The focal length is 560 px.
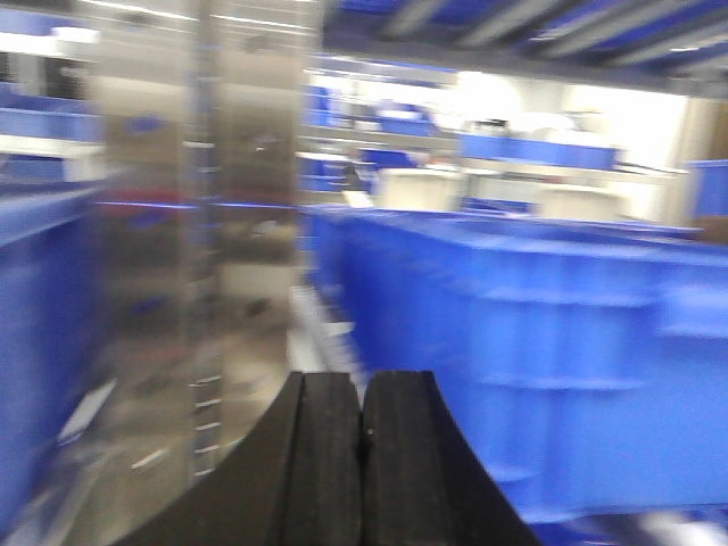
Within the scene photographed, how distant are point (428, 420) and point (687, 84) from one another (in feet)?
4.439

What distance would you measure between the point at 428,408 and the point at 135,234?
9.23 inches

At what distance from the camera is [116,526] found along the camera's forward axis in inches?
12.77

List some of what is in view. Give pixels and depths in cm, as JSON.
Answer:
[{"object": "long blue bin", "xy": [546, 342], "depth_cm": 31.4}, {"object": "shiny steel panel", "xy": [195, 228], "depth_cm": 29.8}]

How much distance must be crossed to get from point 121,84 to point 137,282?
100mm

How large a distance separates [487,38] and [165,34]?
83.8 cm

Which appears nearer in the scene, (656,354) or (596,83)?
(656,354)

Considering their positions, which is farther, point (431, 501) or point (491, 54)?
point (491, 54)

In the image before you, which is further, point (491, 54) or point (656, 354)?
point (491, 54)

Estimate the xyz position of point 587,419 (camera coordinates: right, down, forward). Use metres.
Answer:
(0.136, 0.098, 0.325)

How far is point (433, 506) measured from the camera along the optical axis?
72 millimetres

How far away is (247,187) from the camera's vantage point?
30.2 centimetres

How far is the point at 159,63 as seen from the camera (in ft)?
0.894

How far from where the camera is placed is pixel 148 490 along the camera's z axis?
1.061 ft

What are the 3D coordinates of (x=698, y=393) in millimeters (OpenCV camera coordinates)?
(209, 87, 338)

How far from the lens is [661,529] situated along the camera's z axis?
0.325 m

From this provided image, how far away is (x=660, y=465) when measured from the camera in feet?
1.114

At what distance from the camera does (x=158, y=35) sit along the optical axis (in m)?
0.270
